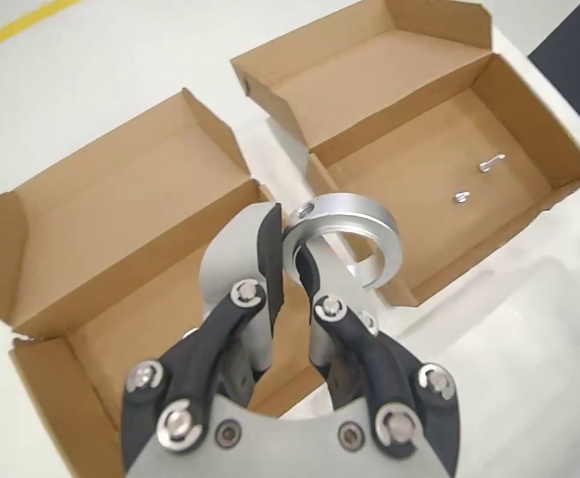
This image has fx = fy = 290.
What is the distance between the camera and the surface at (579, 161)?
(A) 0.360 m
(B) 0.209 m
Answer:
(A)
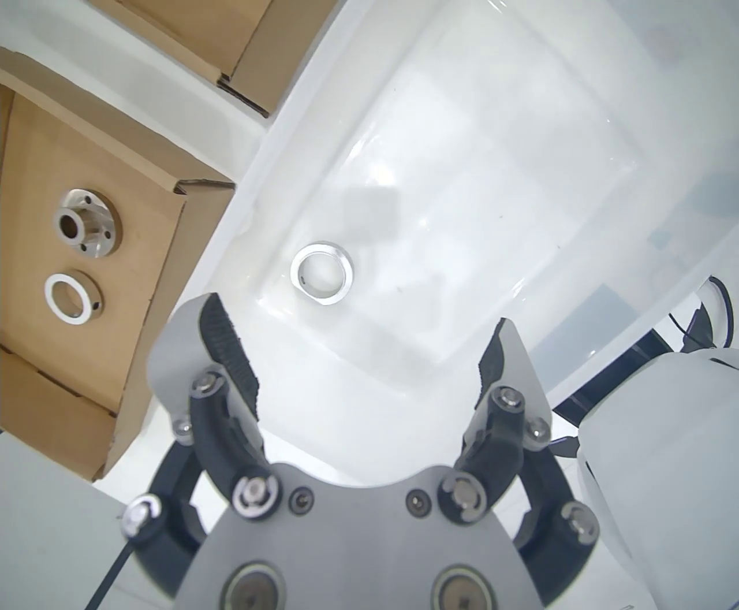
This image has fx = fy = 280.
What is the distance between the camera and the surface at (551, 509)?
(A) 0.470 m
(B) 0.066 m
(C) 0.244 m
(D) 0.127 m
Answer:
(B)
